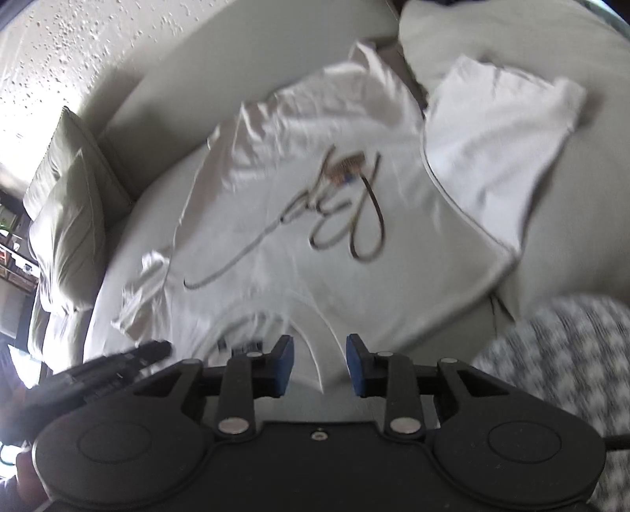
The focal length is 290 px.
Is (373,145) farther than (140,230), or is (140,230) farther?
(140,230)

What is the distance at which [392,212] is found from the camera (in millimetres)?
248

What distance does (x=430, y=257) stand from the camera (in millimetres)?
213

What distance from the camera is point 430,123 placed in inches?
10.53

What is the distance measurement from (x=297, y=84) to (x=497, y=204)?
46.6 cm

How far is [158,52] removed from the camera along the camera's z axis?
1.880ft

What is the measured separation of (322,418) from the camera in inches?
7.68

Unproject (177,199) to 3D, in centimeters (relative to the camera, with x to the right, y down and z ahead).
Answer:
(-29.7, -15.2, 54.2)

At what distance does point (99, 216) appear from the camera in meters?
0.687

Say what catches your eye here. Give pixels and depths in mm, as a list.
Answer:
- collar [311, 327]: 223 mm

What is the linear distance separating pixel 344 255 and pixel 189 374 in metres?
0.184

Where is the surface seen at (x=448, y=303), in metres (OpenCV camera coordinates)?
(0.089, 0.021, 0.191)

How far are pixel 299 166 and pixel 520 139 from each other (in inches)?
10.61

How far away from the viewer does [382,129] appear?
0.322 m

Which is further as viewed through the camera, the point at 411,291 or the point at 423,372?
the point at 411,291

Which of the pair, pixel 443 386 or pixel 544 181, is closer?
pixel 443 386

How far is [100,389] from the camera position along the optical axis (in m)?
0.164

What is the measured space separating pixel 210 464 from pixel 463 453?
4.9 centimetres
